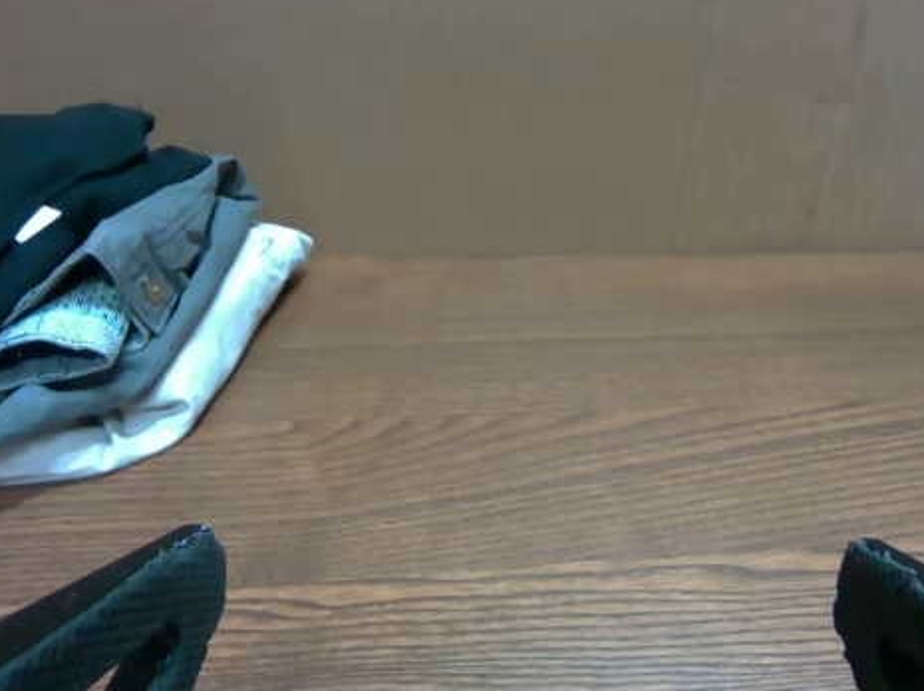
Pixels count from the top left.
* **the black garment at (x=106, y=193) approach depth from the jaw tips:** 29.8 centimetres.
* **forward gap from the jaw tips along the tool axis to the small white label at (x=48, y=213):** 26.6 centimetres.
